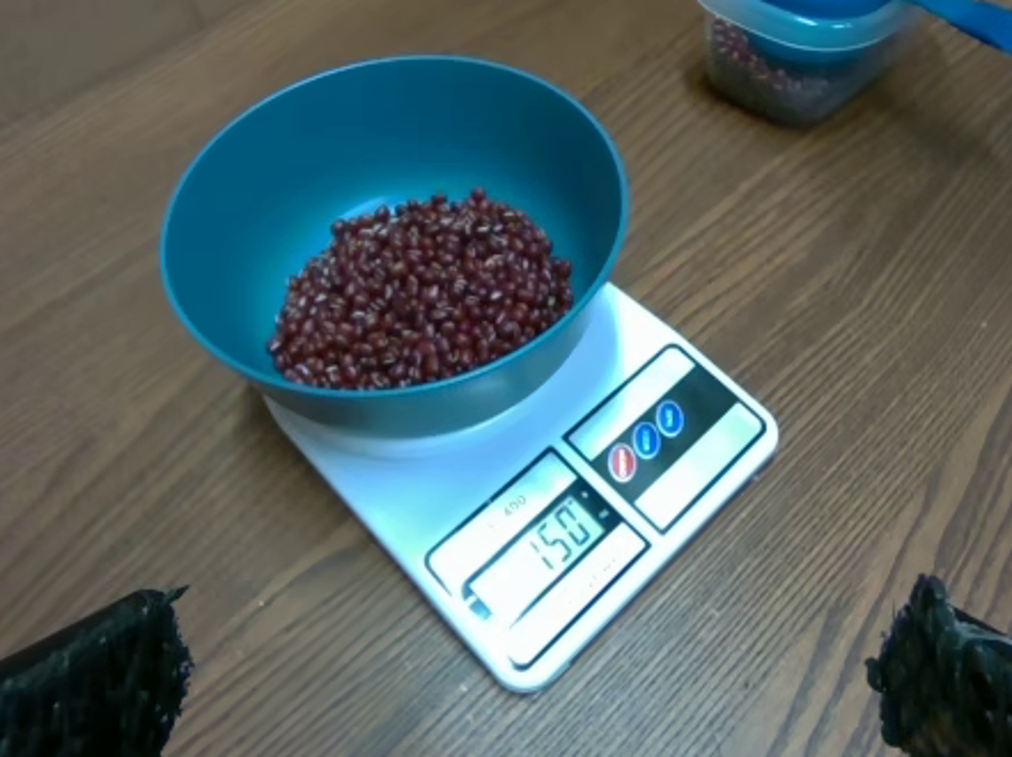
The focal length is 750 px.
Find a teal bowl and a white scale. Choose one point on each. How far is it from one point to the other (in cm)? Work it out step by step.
Teal bowl: pixel (395, 129), depth ≈ 33.4 cm
White scale: pixel (528, 510), depth ≈ 28.9 cm
Offset in the image plane ≈ 17.4 cm
Depth offset = 33.4 − 28.9 = 4.5 cm
Straight-line distance = √(offset in the image plane² + depth offset²) = √(17.4² + 4.5²) = 18.0 cm
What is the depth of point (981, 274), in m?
0.370
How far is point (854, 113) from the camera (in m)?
0.440
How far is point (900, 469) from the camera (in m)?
0.314
